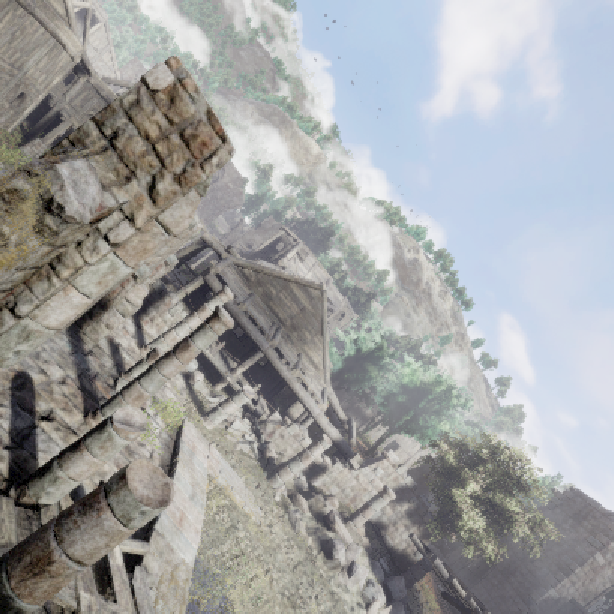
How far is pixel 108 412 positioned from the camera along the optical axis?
1062 centimetres

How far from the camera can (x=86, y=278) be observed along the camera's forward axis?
5.88m

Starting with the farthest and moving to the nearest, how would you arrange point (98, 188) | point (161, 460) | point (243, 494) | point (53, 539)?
1. point (243, 494)
2. point (161, 460)
3. point (98, 188)
4. point (53, 539)

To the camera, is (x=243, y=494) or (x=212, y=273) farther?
(x=212, y=273)

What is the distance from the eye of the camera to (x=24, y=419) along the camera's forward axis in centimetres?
885

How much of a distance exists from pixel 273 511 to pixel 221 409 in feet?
13.3

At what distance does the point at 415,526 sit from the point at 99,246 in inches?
856

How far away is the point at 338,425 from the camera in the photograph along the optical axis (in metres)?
27.2

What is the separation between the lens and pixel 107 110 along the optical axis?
210 inches

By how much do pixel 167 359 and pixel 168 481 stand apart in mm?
6660

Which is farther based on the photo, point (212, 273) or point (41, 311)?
point (212, 273)

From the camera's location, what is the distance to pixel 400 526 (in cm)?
2280

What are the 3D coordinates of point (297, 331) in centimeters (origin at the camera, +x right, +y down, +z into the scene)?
(-56, 124, 2564)

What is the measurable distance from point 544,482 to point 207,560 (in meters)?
48.0

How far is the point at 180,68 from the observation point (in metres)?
5.38

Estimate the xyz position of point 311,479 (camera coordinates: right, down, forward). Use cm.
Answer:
(13, 769, 2181)

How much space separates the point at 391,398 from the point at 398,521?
42.5 feet

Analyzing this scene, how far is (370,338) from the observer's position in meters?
37.2

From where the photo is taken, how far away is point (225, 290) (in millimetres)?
17524

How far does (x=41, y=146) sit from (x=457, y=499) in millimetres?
26253

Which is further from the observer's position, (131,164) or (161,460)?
(161,460)

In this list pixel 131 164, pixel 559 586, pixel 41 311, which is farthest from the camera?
pixel 559 586

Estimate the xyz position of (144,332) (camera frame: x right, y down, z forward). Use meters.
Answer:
(-6.69, 1.02, 19.36)
